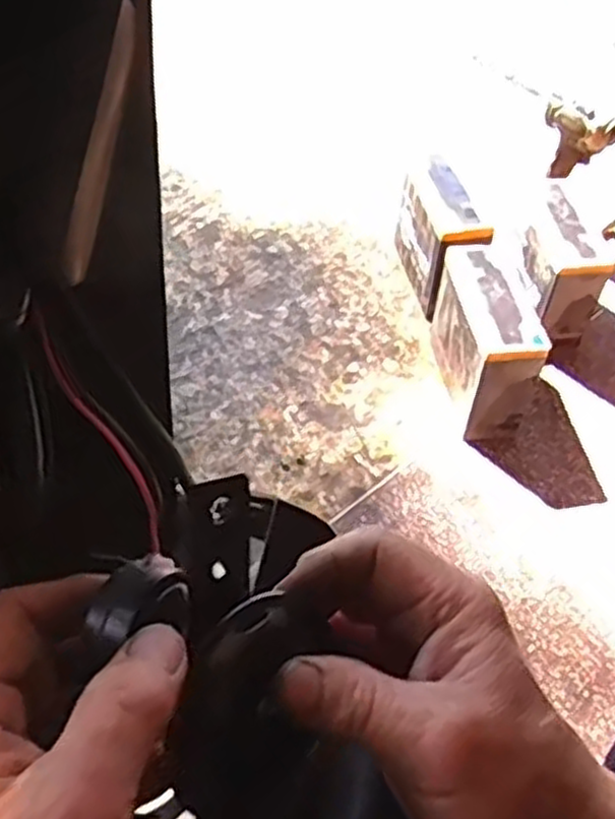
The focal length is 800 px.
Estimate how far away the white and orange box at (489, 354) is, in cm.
100.6
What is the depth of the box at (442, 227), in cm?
113.3
